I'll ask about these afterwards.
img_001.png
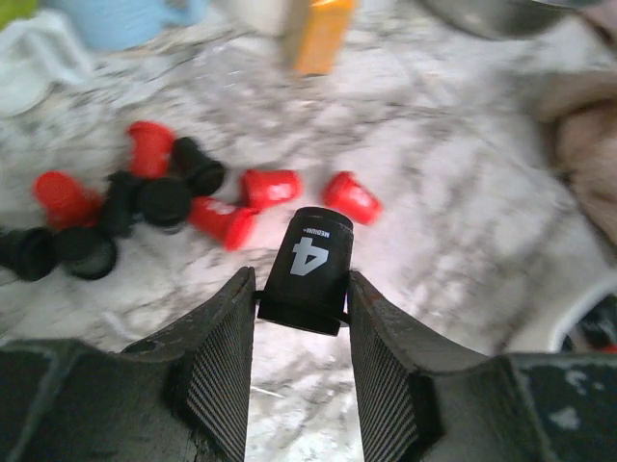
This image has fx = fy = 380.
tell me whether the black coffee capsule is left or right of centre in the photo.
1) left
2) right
1)
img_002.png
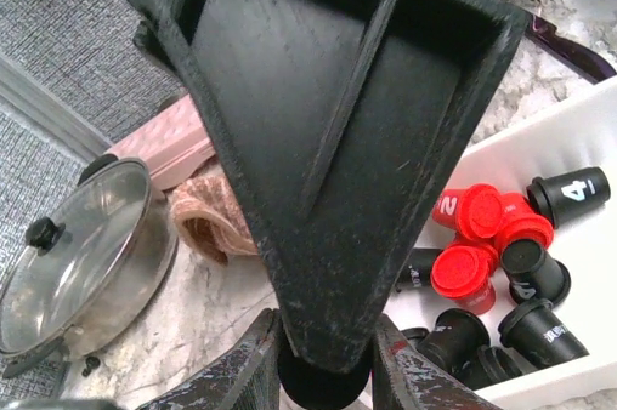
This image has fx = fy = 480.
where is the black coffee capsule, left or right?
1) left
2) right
2)
